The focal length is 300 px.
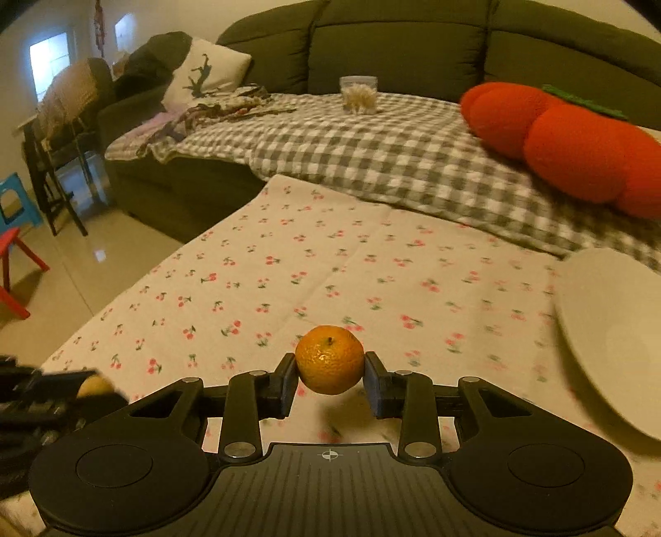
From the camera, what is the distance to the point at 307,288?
0.28 meters

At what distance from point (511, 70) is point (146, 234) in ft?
4.33

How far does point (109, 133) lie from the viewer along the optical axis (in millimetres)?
902

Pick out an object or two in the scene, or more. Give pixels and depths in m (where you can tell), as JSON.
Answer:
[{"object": "small jar", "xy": [358, 94], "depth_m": 0.506}, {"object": "white plate", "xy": [615, 335]}, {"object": "orange mandarin", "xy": [330, 357], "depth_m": 0.127}]

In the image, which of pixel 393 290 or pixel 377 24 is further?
pixel 377 24

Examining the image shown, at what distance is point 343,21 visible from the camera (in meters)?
0.74

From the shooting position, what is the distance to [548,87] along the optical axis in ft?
0.93

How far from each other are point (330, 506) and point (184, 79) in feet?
4.61

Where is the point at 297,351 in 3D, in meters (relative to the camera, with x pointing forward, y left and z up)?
(0.136, 0.015, -0.029)

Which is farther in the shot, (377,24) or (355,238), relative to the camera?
(377,24)

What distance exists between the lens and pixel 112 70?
0.92 metres

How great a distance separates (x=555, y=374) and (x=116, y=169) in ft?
4.42

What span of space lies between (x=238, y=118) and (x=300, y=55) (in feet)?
1.44

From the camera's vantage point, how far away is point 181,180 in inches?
25.26

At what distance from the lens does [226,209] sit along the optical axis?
0.60m

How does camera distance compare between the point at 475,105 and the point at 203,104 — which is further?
the point at 203,104

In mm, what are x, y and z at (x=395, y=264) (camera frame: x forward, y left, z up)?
(294, -62, 21)

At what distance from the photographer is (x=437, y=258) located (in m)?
0.29
